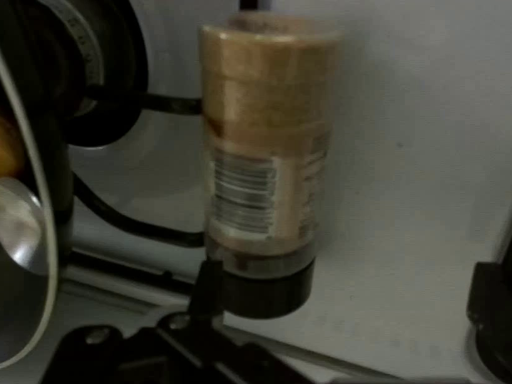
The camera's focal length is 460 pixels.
**Question:** Suppose the robot picks up the barcode label located at (244, 176), then the metal spoon located at (10, 212). Which way does its hand move between the picks, left or right?
**Answer:** left

**Question:** Which direction, right or left as seen by the camera, moves the barcode label located at (244, 176) horizontally farther from the metal spoon located at (10, 212)?
**Answer:** right

